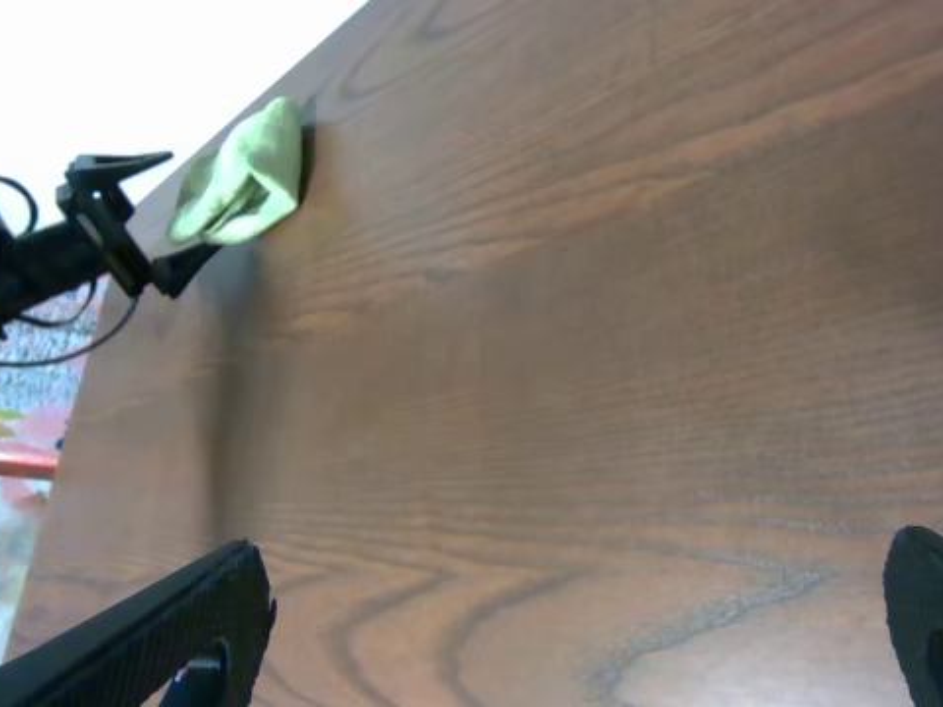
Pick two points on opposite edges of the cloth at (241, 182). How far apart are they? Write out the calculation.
True size ≈ 7.7 cm
Edge pixels: (218, 151), (273, 224)
Apparent size = √((273 − 218)² + (224 − 151)²) = 91 px
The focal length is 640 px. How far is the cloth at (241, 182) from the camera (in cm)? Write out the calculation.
Distance = focal length × true size ÷ apparent size = 640 × 7.7 ÷ 91 = 54.2 cm
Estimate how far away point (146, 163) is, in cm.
55.3
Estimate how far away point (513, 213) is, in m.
0.382
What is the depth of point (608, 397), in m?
0.301
